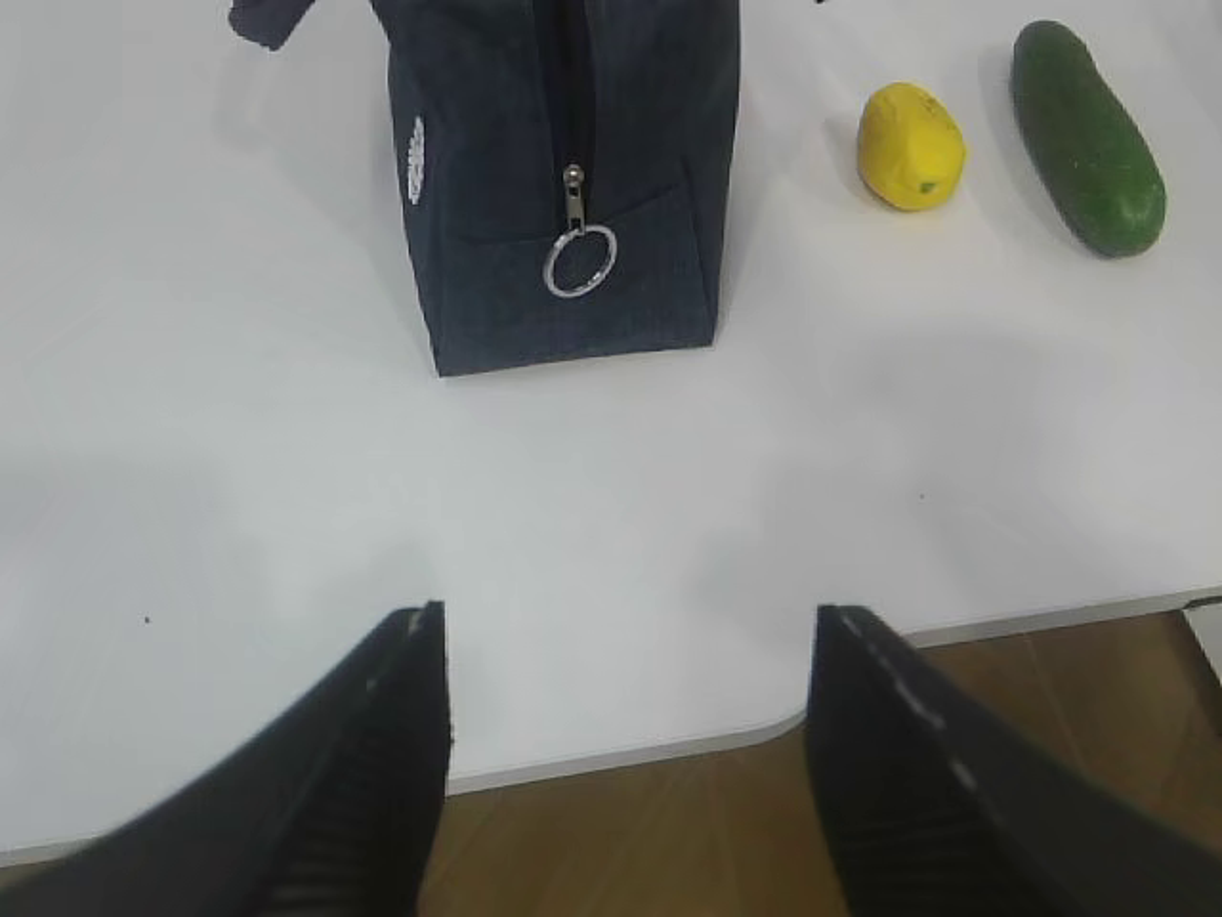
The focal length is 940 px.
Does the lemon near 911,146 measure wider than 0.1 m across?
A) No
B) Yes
A
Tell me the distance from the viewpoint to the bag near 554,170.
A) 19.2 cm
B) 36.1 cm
B
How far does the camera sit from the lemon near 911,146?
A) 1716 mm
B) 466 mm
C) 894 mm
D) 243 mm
B
